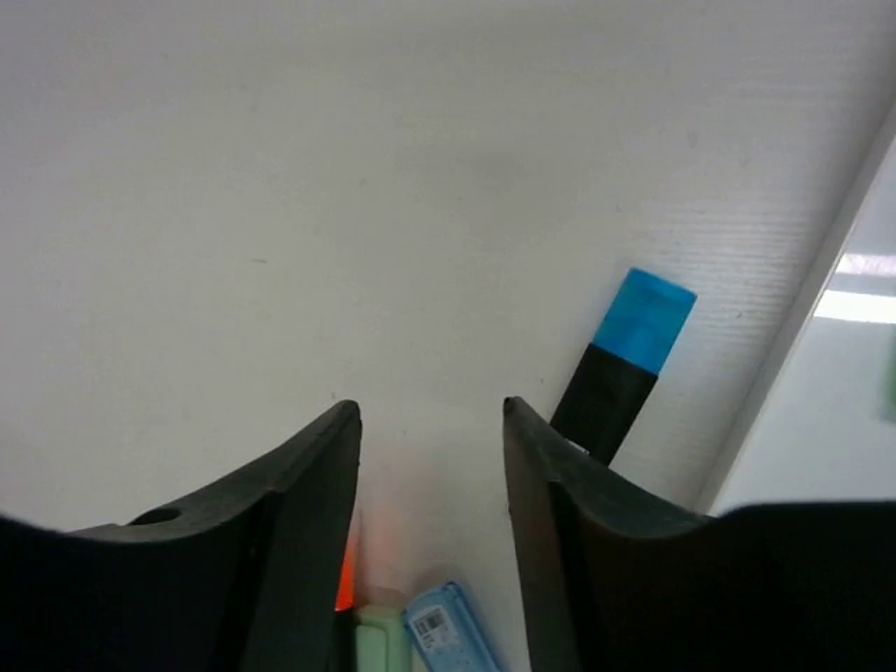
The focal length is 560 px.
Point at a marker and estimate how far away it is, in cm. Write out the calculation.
Pixel: (626, 353)
Edge pixels: (587, 347), (654, 380)
Span in pixels = sqrt((654 - 587)**2 + (380 - 347)**2) = 75 px
Physical span ~ 2.6 cm
Distance = focal length * physical span / span in pixels = 560 * 2.6 / 75 = 19.4 cm
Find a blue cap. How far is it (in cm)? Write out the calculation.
Pixel: (646, 318)
Edge pixels: (624, 358), (663, 281)
Span in pixels = sqrt((663 - 624)**2 + (358 - 281)**2) = 86 px
Physical span ~ 3.1 cm
Distance = focal length * physical span / span in pixels = 560 * 3.1 / 86 = 20.2 cm
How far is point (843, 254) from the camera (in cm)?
18.6
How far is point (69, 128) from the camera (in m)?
0.336
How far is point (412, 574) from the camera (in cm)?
23.0
